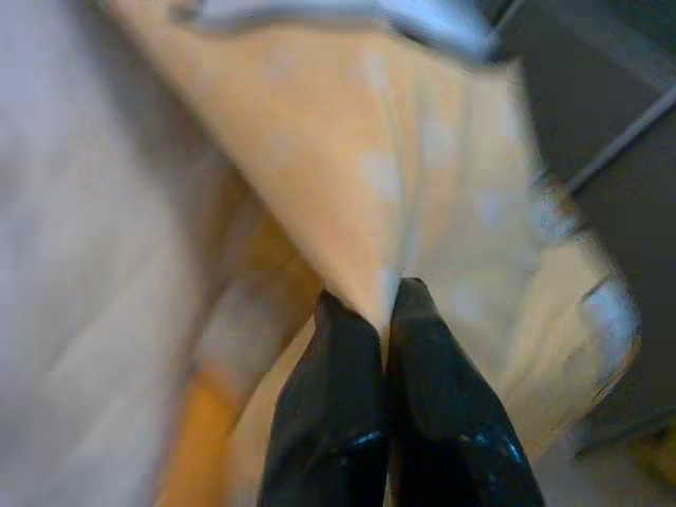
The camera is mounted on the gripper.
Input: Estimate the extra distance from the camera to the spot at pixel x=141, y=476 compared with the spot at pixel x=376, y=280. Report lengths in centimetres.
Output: 11.4 centimetres
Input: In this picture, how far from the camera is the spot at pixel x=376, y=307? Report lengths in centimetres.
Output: 7.7 centimetres
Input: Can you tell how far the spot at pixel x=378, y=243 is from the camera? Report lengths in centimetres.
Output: 8.3 centimetres
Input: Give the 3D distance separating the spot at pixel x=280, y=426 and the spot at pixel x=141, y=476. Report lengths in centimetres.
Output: 17.2 centimetres
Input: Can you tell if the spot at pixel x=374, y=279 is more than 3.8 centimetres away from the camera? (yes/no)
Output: yes
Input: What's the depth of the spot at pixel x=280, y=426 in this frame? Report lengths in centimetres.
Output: 6.4 centimetres
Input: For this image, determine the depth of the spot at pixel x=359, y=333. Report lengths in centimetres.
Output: 7.0 centimetres
